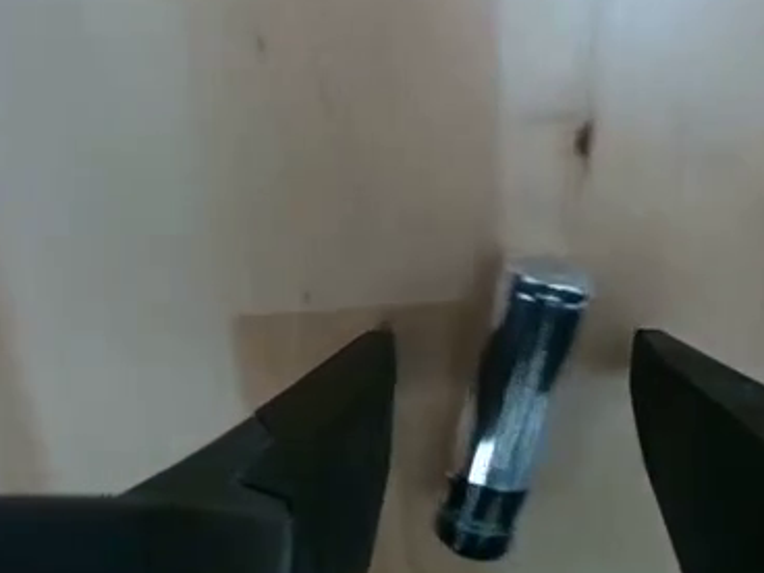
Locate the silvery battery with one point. column 511, row 414
